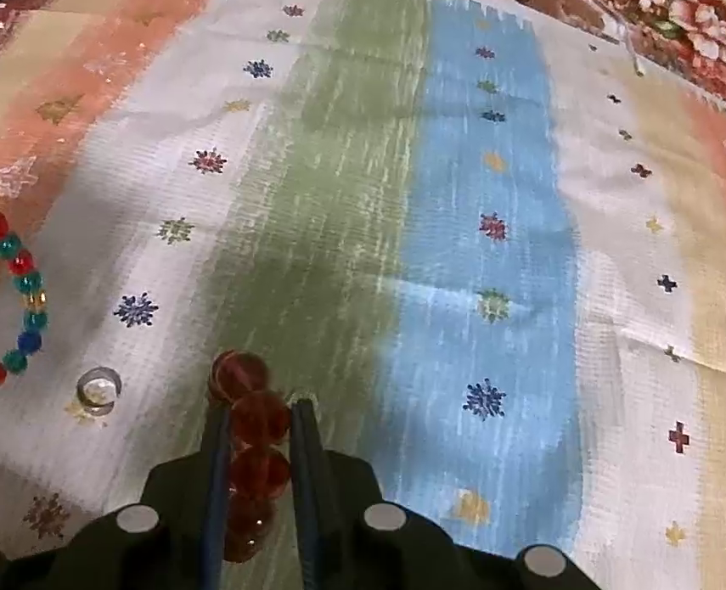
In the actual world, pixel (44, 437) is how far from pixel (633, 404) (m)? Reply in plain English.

It's about 0.323 meters.

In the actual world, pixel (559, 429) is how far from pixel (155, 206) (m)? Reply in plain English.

It's about 0.269 meters.

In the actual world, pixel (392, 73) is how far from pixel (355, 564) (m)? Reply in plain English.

It's about 0.410 meters.

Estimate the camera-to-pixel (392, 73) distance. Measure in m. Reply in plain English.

Looks like 0.413 meters.

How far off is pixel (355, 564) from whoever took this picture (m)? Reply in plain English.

The camera is 0.072 meters from pixel (355, 564).

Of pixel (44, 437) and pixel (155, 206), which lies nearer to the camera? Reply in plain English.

Pixel (44, 437) is the nearer one.

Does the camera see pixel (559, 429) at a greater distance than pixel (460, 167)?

No.

